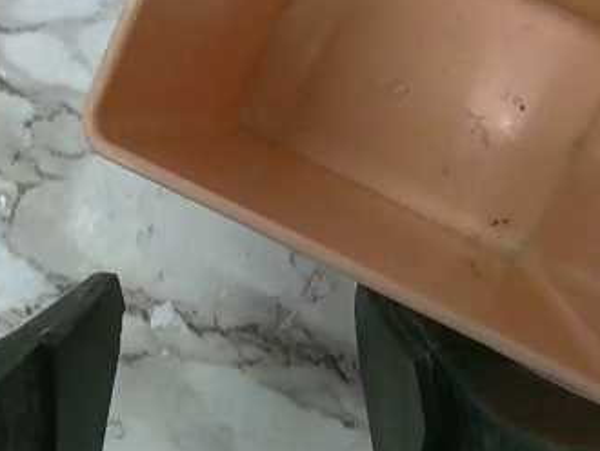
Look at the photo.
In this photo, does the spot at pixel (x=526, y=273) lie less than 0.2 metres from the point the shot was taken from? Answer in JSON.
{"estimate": true}
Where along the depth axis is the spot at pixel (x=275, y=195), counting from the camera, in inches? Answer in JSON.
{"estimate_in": 5.0}
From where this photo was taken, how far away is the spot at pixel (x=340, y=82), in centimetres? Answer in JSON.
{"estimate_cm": 17.8}
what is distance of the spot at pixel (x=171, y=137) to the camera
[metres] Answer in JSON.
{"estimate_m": 0.137}
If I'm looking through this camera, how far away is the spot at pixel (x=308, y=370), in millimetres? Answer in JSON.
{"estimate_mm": 192}
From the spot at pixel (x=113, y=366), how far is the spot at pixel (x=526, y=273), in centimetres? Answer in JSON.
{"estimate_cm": 9.4}
